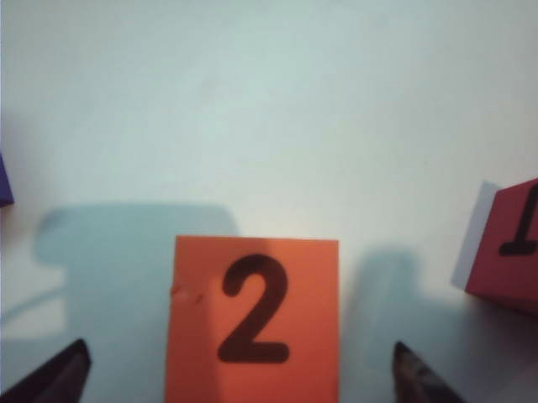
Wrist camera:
Q1. can u tell if the purple block at (6, 196) is left or right of gripper
A1. Left.

Q2. What is the Euclidean distance from the gripper fingertips to the red block at (503, 277)?
A2. 11.0 centimeters.

Q3. how far to the orange block at (253, 332) from the fingertips
A3. 1.7 centimeters.

Q4. Using the camera on my hand, how far up or down is the purple block at (6, 196) from where I point?
A4. 0.4 centimeters up.

Q5. Along the line the hand is pointing, how far ahead of the fingertips does the purple block at (6, 196) lie?
A5. 7.6 centimeters.

